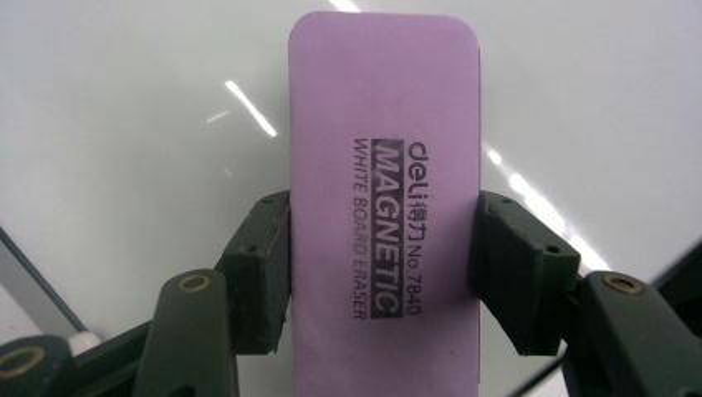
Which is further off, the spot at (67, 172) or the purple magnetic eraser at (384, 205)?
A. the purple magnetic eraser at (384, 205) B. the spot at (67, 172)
B.

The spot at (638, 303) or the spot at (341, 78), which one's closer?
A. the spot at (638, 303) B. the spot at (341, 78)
A.

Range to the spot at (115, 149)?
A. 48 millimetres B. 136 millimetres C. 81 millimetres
B.

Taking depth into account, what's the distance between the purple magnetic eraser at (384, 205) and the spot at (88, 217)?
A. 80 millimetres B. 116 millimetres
B.

